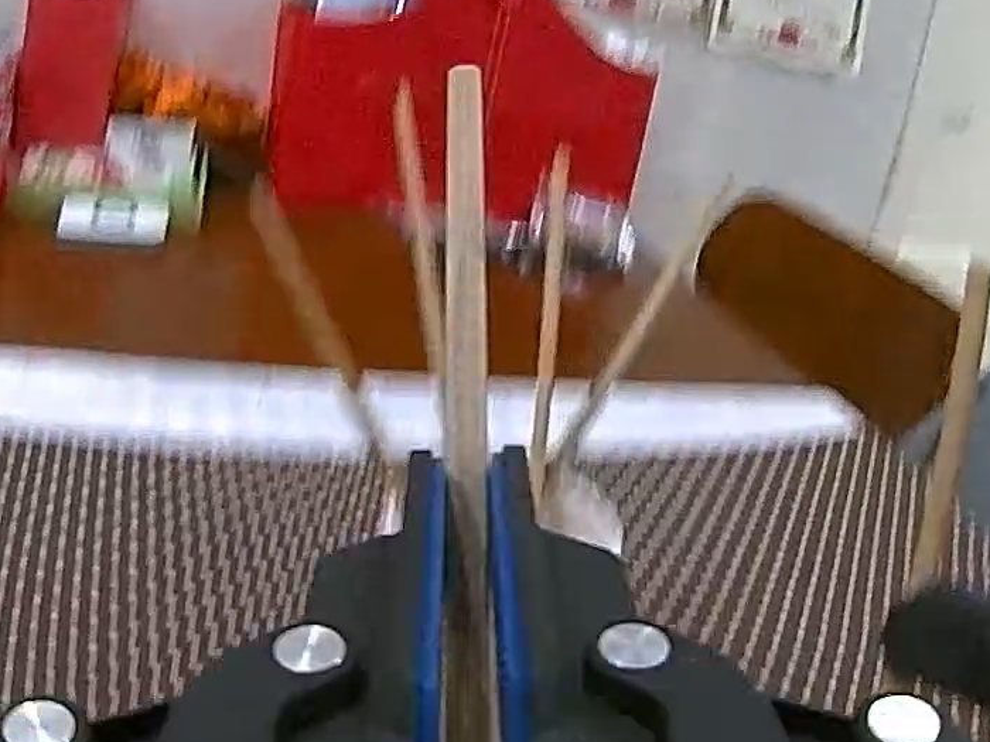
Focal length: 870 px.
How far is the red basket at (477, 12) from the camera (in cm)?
91.2
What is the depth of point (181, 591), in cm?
35.3
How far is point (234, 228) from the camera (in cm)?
79.4
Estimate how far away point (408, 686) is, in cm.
8.0
